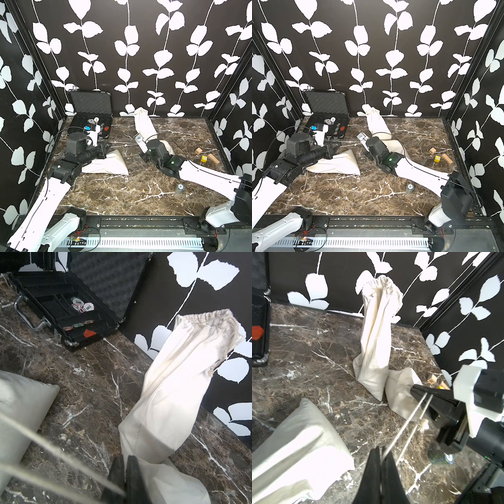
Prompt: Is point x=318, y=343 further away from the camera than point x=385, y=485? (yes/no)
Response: Yes.

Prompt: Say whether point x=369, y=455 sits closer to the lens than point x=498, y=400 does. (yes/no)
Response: Yes.

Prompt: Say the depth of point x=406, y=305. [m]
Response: 0.716

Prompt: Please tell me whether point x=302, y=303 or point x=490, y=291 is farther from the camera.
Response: point x=490, y=291

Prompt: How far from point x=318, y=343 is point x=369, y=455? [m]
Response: 0.451

